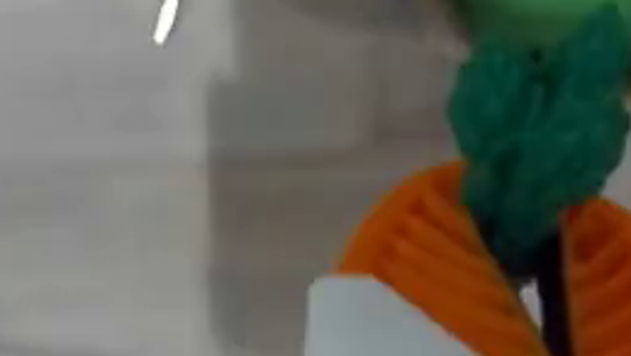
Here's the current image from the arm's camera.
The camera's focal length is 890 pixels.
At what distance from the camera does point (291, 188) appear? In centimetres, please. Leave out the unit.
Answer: 36.5
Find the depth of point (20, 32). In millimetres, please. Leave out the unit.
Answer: 342
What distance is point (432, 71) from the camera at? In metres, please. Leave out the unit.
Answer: 0.364
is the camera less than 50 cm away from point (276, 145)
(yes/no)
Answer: Yes
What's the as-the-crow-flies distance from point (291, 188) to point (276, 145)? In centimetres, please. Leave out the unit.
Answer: 1.9
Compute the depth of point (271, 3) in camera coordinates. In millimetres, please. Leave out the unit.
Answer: 354
